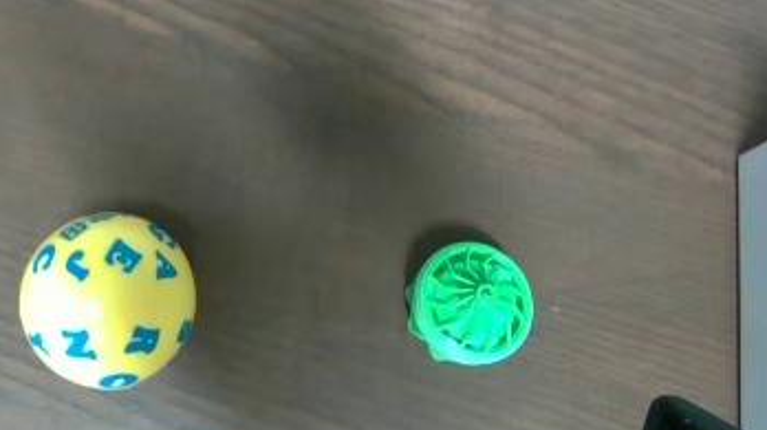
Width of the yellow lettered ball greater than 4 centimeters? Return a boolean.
true

